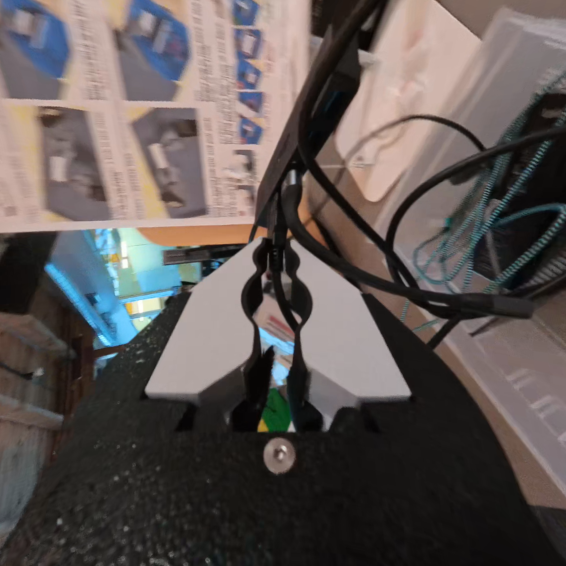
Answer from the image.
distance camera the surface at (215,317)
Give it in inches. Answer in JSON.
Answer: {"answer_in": 3.3}
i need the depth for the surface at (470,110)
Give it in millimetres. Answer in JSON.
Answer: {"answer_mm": 220}
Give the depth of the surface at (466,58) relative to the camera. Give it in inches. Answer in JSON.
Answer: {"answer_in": 11.1}
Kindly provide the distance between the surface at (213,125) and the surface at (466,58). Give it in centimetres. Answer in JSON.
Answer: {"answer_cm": 28.5}
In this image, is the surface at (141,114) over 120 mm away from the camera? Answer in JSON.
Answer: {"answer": true}
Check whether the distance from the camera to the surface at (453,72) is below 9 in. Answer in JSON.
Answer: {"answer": false}
